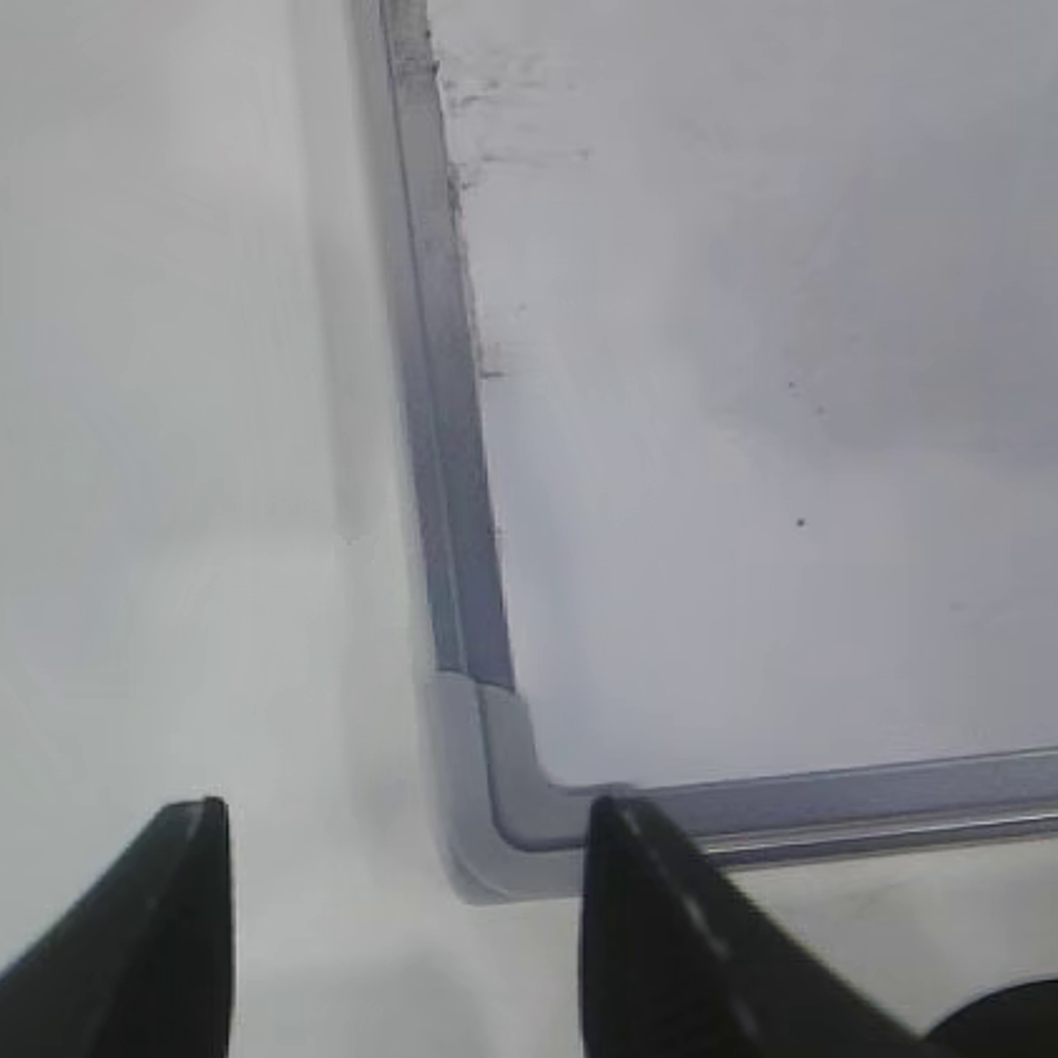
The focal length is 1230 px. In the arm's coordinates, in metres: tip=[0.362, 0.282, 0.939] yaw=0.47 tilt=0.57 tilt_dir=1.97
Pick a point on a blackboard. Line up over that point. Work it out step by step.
Blackboard: pixel (476, 782)
Spot straight below the gripper: (372, 866)
Offset right in the picture ≈ 0.022 m
Offset up in the picture ≈ 0.018 m
Picture right, in the arm's axes = (cos(yaw), sin(yaw)) = (cos(0.47), sin(0.47)) = (0.892, 0.453)
Picture up, in the arm's axes = (-sin(yaw), cos(yaw)) = (-0.453, 0.892)
Move = offset right × picture right + offset up × picture up = 0.022 × (0.892, 0.453) + 0.018 × (-0.453, 0.892) = (0.011, 0.026) m
New position = tip + move = (0.362, 0.282) + (0.011, 0.026) = (0.373, 0.308) m
Length of the move = √(0.011² + 0.026²) = 0.028 m
Lined up to begin with (within 0.02 m)? 0.028 ≥ 0.02, so no
